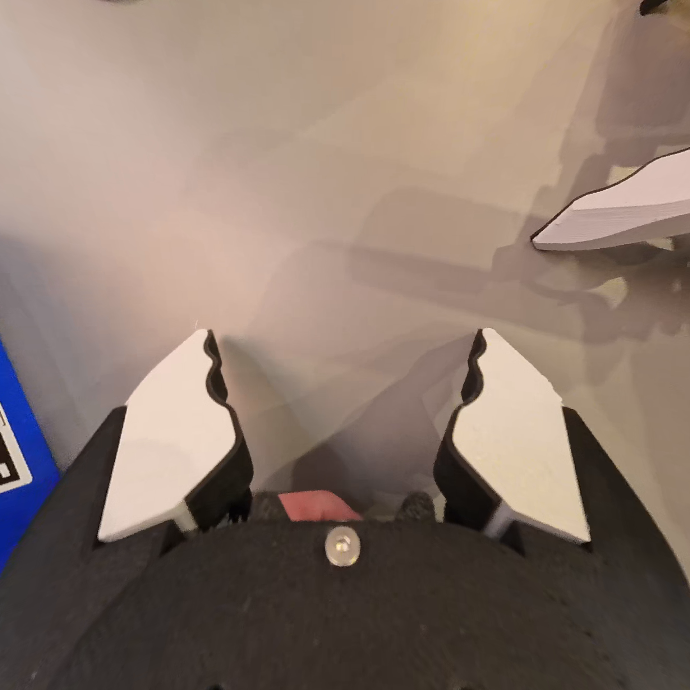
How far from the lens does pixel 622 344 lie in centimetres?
13.5

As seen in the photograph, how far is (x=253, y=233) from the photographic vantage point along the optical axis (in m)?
0.147

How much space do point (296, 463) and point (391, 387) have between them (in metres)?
0.058

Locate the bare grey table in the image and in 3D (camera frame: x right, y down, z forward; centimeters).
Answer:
[261,168], at (-4.3, -9.2, 15.0)

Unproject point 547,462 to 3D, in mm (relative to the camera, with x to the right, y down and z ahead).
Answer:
(47, 27, 67)

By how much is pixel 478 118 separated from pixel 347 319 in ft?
0.402

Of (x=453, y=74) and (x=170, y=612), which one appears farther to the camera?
(x=453, y=74)

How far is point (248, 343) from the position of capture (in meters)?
0.143

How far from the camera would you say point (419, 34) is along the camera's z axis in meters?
0.153

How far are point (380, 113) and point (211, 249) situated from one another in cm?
11.2

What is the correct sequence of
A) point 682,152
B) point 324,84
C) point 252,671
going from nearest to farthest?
1. point 252,671
2. point 682,152
3. point 324,84

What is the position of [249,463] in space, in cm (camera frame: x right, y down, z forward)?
(-2.5, 3.1, 7.6)

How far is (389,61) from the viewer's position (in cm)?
15.2

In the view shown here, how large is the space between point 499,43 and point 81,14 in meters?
0.229

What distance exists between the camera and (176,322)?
5.70 inches

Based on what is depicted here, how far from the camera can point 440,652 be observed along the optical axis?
1.52 inches

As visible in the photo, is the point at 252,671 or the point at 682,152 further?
the point at 682,152

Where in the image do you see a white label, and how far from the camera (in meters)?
(21, 475), 0.122 meters

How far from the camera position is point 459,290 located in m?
0.141
